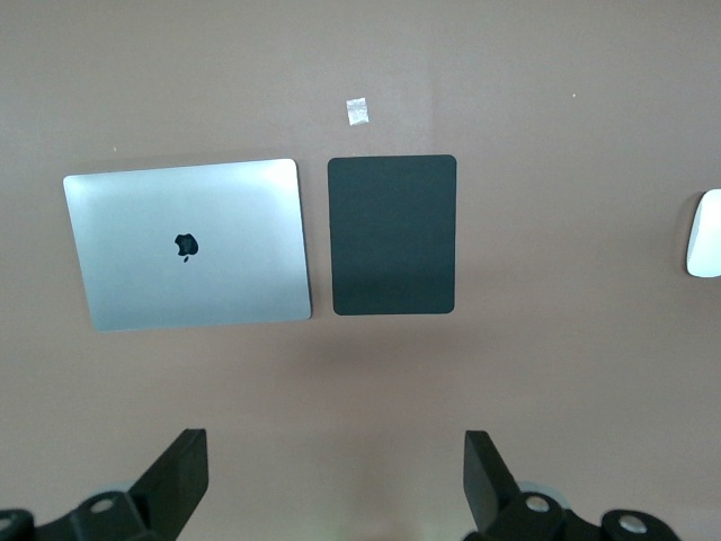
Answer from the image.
<question>Need the farther of pixel (79,423) and pixel (569,135) from the camera.</question>
<answer>Pixel (79,423).</answer>
<question>Need the farther of pixel (81,287) and pixel (496,514) from the camera.</question>
<answer>Pixel (81,287).</answer>
<question>How far away from the viewer does pixel (379,500) sit? Use mm. A rough figure will do.</question>
<answer>660 millimetres.</answer>
<question>How far from the camera would you say pixel (76,275) is? Use mm. A rough figure will do.</question>
<answer>595 millimetres.</answer>
<question>I want to know how far pixel (292,450) is from the camera. Use mm. A rough figure will do.</question>
<answer>644 millimetres.</answer>
<question>Determine the distance from pixel (379,500) to pixel (79,423). Use mm. A rough figure will do.</question>
<answer>463 millimetres.</answer>
